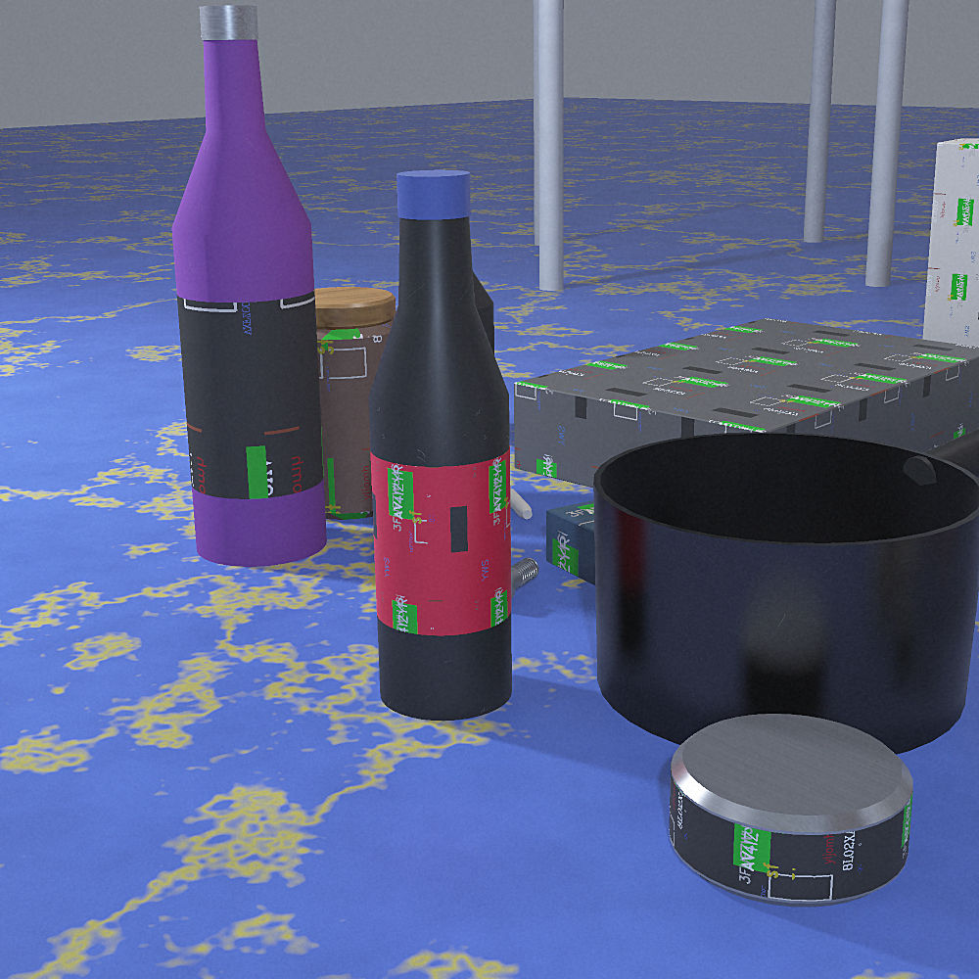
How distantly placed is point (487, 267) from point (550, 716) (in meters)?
1.299

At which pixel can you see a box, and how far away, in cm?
[747, 394], 95.1 cm

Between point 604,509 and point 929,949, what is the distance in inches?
8.93

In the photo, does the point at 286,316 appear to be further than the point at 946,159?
No

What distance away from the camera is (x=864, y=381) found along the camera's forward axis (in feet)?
3.218

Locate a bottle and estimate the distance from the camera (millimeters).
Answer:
[441, 473], 607 millimeters

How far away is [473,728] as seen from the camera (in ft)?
2.075

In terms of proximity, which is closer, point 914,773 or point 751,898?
point 751,898

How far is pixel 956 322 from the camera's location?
1.105 meters

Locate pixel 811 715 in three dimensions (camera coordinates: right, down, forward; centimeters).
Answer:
(12.9, 9.0, 59.0)

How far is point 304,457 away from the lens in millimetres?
828

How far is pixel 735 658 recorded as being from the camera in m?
0.590

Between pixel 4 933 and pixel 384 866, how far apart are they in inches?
5.13

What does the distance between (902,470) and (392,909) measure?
337mm

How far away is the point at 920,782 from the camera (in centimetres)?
58.2

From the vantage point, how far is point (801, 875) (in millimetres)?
492

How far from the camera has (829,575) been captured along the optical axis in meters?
0.571

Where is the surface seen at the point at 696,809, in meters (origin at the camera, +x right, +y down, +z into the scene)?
(0.071, 0.110, 0.508)

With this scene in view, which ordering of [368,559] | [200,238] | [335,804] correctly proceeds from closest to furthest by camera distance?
[335,804] → [200,238] → [368,559]
